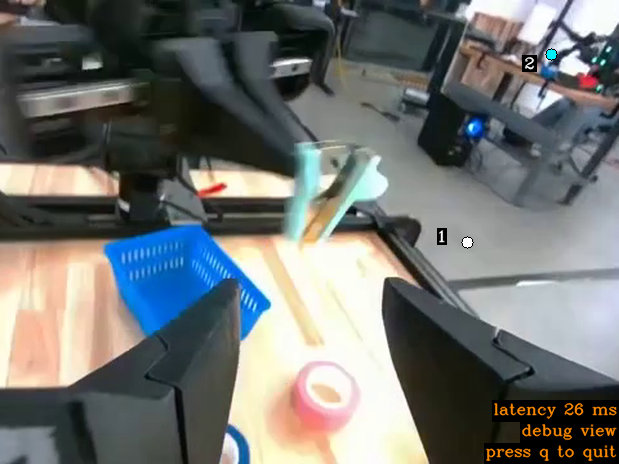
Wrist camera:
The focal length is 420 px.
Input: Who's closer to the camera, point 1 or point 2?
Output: point 1
